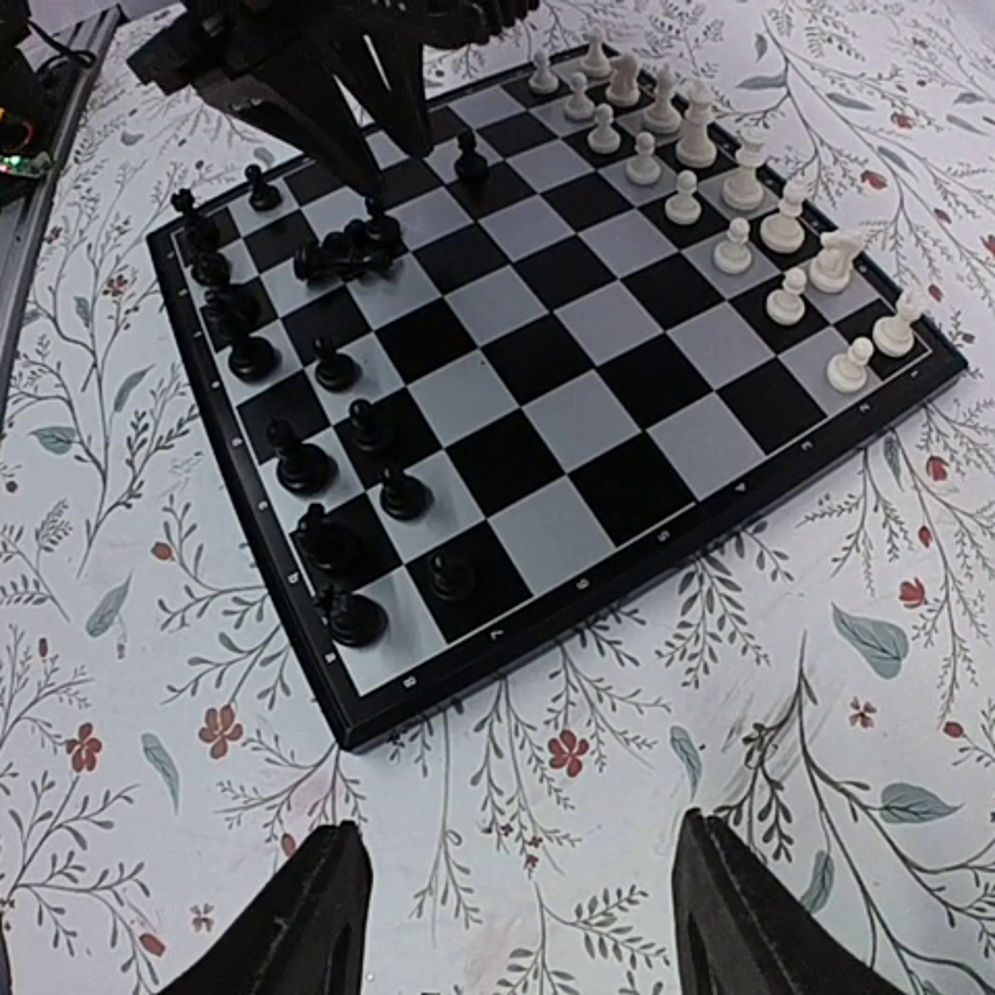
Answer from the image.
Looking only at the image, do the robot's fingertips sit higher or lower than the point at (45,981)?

Higher

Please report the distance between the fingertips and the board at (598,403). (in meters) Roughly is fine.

Roughly 0.18 meters

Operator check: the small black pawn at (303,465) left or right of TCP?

Left

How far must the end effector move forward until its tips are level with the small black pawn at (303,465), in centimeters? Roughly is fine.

Roughly 16 centimeters

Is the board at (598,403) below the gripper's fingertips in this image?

No

